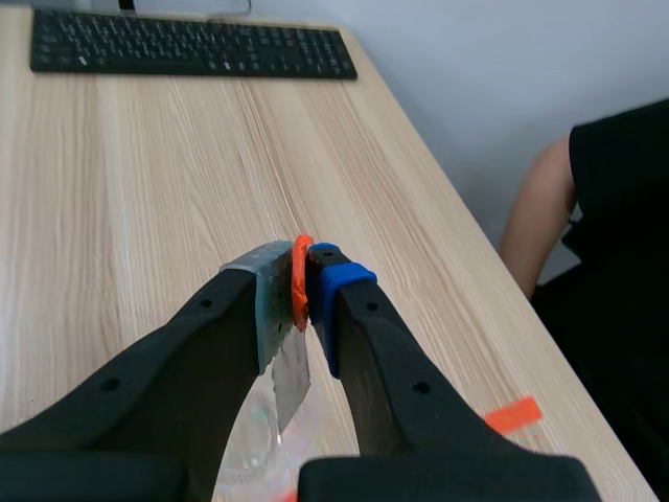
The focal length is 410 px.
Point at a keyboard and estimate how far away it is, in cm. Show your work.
Location: (77, 42)
Opposite edges: (33, 40), (346, 49)
Span in pixels = √((346 - 33)² + (49 - 40)²) = 313 px
Actual span ≈ 40.7 cm
Distance from the camera = focal length · actual span / span in pixels = 410 · 40.7 / 313 = 53.3 cm
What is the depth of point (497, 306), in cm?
43.4
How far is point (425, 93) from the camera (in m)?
0.73
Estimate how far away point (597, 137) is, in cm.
51.3
